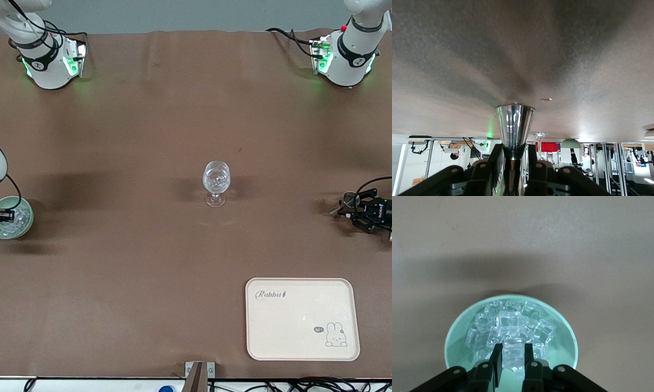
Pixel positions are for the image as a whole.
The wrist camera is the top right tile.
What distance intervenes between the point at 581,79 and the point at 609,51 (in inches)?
1.08

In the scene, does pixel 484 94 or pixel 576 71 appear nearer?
pixel 576 71

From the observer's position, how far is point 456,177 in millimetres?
105

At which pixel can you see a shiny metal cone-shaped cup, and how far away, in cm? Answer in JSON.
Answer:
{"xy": [515, 122], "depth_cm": 14.6}

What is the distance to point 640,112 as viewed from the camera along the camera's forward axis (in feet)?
0.555

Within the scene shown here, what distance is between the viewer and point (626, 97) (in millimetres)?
118

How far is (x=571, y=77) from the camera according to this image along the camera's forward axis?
8.6 cm

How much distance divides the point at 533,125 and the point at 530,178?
0.625 ft

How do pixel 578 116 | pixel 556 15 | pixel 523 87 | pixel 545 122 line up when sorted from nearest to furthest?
pixel 556 15 < pixel 523 87 < pixel 578 116 < pixel 545 122

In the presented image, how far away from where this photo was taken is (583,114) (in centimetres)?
18.7

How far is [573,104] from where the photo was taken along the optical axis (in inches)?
5.55

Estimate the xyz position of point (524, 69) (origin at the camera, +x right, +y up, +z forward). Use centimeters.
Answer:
(0.0, 1.5, 7.8)

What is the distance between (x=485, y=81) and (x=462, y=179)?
70 millimetres

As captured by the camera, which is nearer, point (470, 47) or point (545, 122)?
point (470, 47)

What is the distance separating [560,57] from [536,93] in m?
0.049

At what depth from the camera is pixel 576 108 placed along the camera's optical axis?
0.153 metres

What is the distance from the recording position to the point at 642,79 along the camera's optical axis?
0.282 feet

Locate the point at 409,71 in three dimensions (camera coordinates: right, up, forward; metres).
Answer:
(-0.058, 0.015, 0.080)
